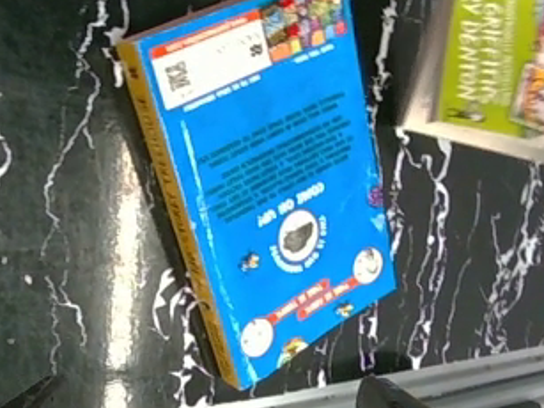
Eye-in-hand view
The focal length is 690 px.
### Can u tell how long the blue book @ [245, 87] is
19.8cm

